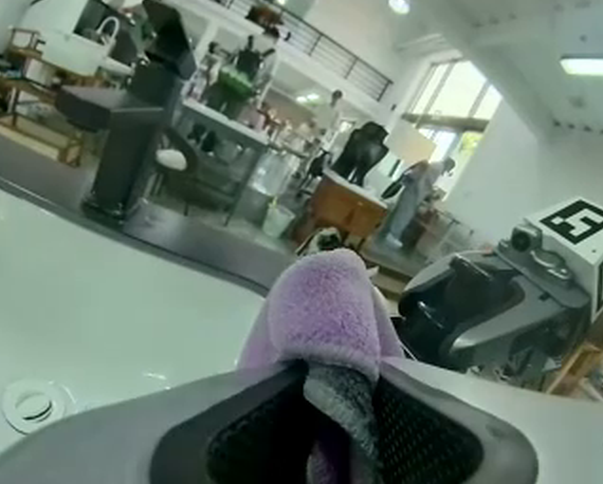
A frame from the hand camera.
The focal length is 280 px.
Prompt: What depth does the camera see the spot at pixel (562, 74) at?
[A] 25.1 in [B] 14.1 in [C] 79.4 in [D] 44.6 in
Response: [C] 79.4 in

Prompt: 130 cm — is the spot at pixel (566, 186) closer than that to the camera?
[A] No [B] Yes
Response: [A] No

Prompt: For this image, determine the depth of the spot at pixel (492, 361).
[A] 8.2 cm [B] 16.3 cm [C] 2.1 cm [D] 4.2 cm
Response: [B] 16.3 cm

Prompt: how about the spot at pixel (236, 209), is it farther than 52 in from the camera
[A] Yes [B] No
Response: [A] Yes

